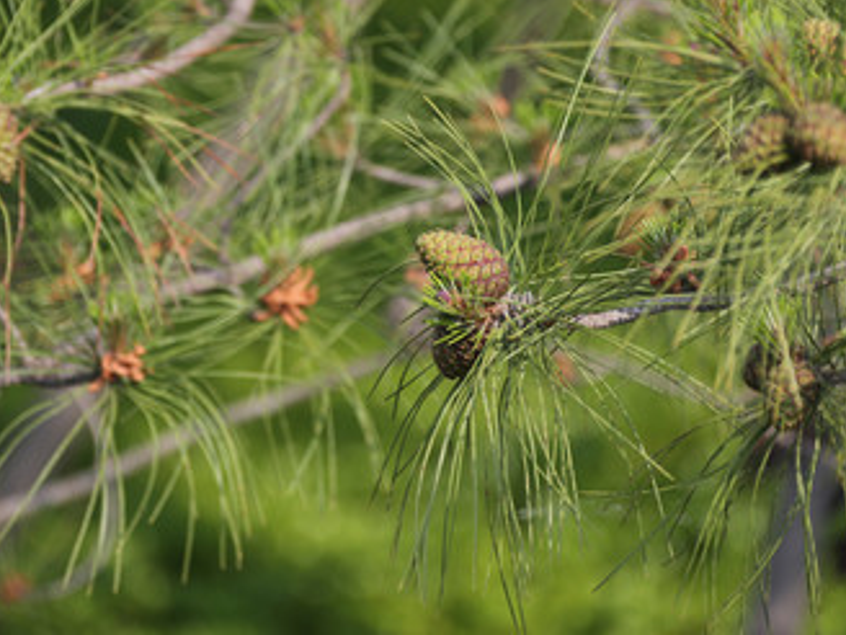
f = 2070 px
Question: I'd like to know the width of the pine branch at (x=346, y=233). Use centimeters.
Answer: It's about 1.2 centimeters across.

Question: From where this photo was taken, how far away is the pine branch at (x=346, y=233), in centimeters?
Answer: It's about 135.9 centimeters away.

